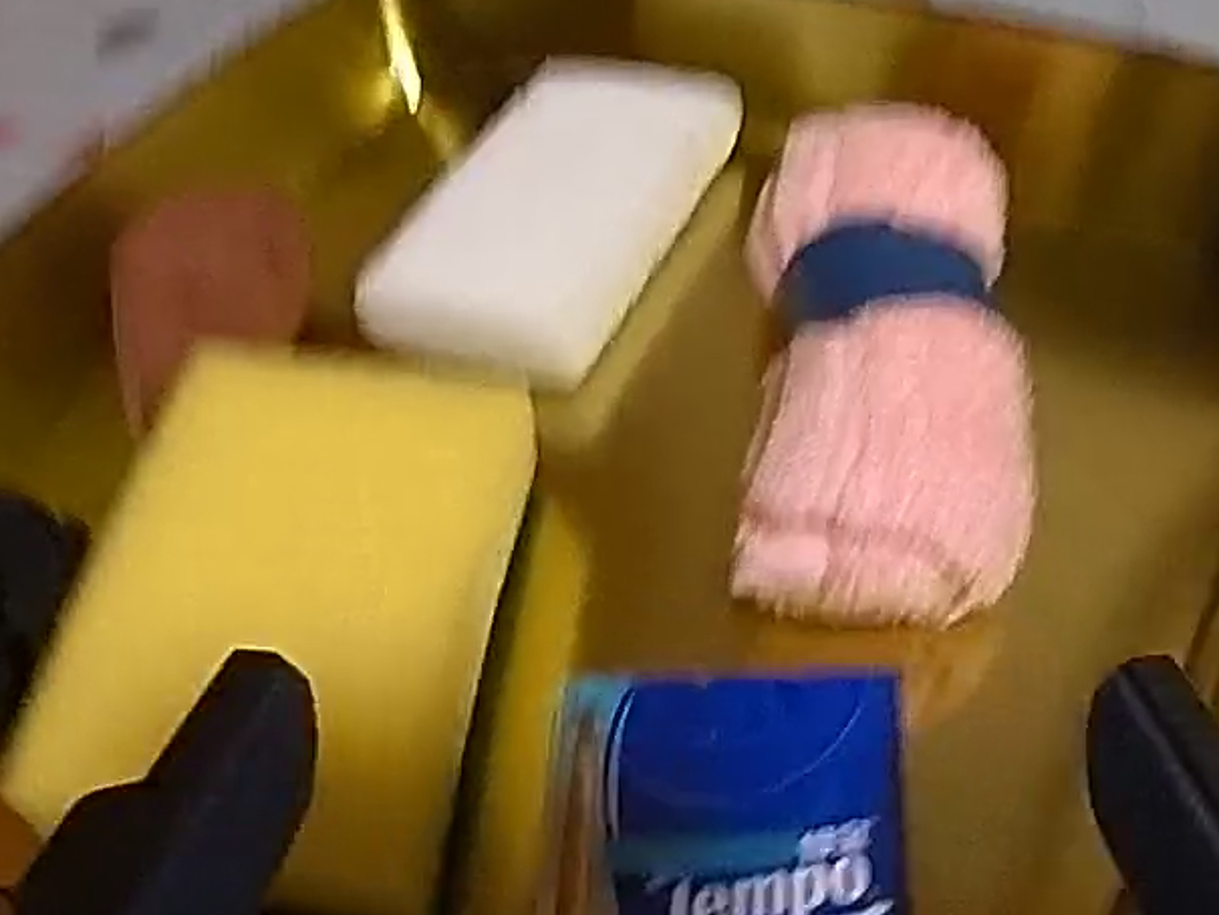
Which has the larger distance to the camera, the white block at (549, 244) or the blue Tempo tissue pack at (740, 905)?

The white block

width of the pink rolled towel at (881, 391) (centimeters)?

Approx. 4.6 cm

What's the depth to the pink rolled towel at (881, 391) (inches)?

Approx. 8.2 in

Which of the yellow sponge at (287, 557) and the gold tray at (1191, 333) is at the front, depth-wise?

The yellow sponge

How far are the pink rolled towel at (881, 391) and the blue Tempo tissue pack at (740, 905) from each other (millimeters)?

Approx. 90 mm

